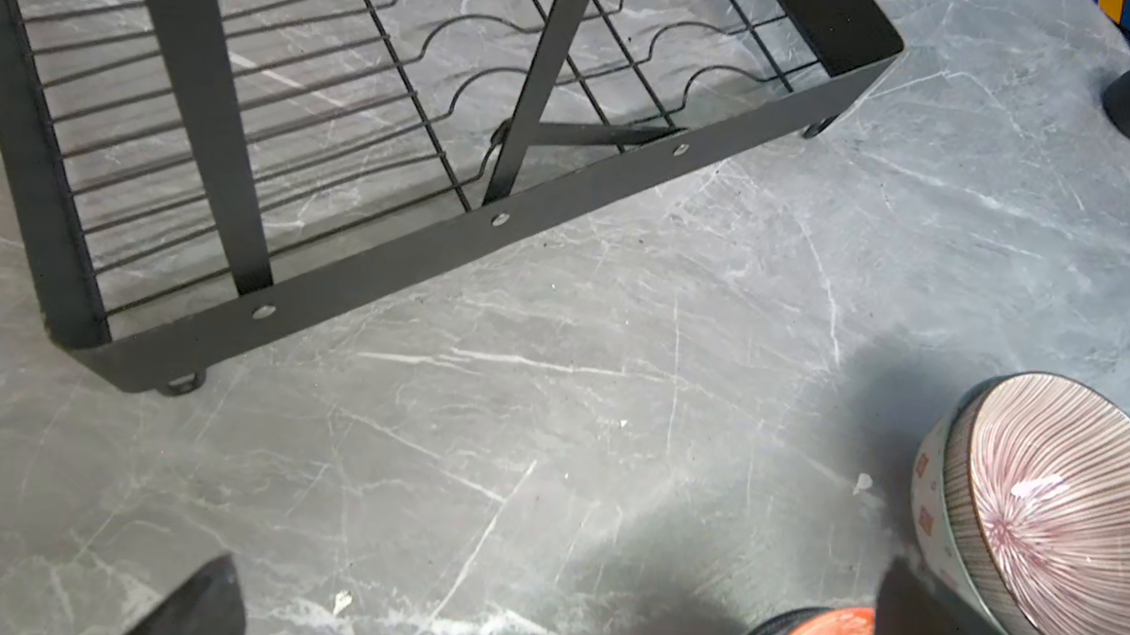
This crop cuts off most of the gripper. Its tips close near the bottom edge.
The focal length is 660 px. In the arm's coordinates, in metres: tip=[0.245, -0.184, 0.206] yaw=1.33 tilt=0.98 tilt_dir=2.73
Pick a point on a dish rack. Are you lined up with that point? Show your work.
Dish rack: pixel (305, 102)
Going straight down, the gripper lands at: (433, 603)
Error right in the image: about -0.084 m
Error up in the image: about 0.212 m
Image right, in the arm's axes = (cos(yaw), sin(yaw)) = (cos(1.33), sin(1.33)) = (0.238, 0.971)
Image up, in the arm's axes = (-sin(yaw), cos(yaw)) = (-0.971, 0.238)
Move = error right * image right + error up * image up = -0.084 * (0.238, 0.971) + 0.212 * (-0.971, 0.238) = (-0.226, -0.031) m
New position = tip + move = (0.245, -0.184) + (-0.226, -0.031) = (0.019, -0.215) m
Length of the move = sqrt((-0.226)^2 + (-0.031)^2) = 0.228 m
Lined up (within 0.02 m)? 0.228 >= 0.02, so no
